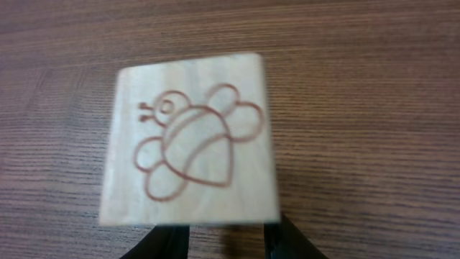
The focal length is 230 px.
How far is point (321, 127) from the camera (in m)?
0.132
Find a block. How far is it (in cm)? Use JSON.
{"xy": [171, 136], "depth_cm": 4.7}
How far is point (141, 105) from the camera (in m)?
0.050
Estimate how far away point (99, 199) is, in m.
0.133
